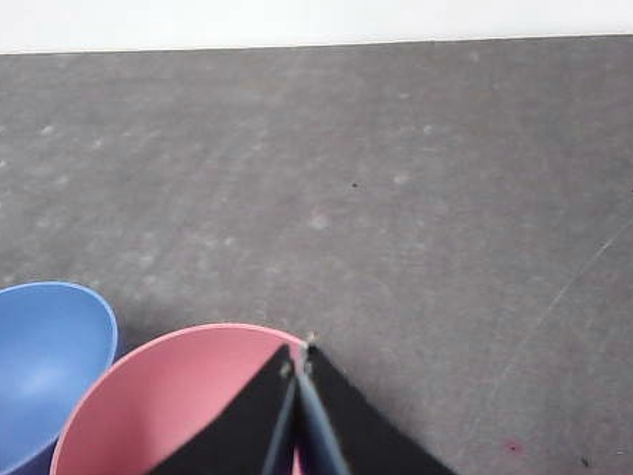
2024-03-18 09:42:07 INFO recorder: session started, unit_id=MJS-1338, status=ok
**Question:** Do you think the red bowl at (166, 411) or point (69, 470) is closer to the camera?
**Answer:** point (69, 470)

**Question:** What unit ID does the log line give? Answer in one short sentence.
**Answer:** The unit ID is MJS-1338.

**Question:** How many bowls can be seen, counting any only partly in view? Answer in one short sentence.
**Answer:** There are two bowls in view.

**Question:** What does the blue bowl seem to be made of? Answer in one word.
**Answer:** Plastic

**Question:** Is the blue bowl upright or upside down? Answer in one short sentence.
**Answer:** The blue bowl is upright.

